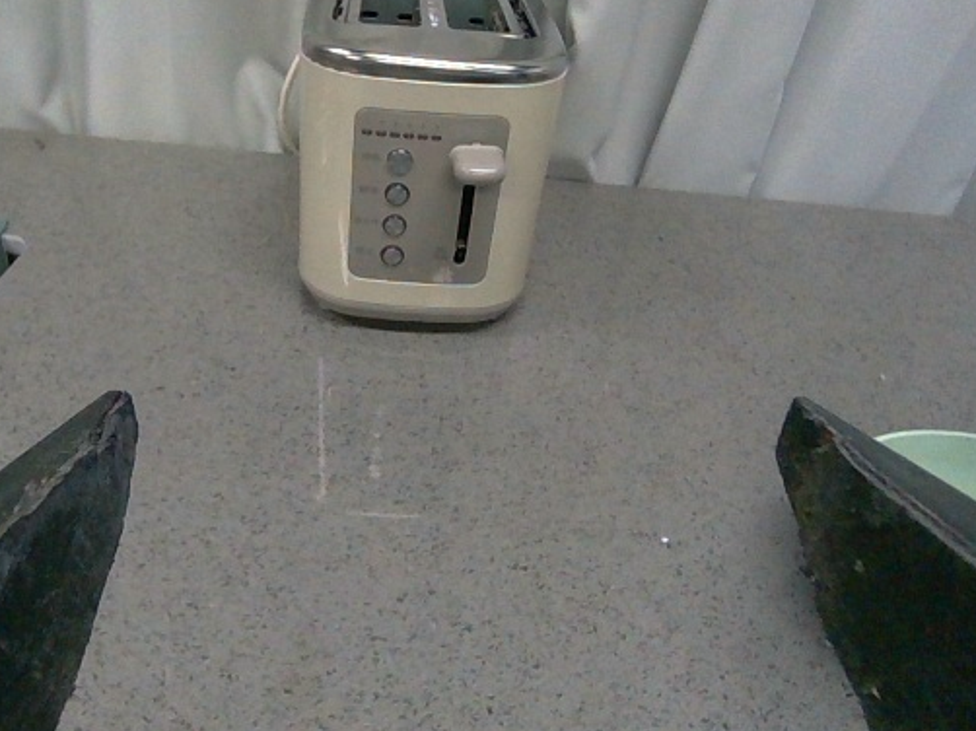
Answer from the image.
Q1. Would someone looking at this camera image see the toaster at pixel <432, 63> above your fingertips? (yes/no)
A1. Yes.

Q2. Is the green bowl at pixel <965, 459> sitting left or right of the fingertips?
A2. right

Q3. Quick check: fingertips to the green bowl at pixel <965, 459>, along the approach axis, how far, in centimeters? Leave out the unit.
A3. 19.6

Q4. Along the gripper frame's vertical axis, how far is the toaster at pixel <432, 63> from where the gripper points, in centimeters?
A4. down 3.9

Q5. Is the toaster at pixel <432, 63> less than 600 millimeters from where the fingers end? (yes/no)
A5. Yes.

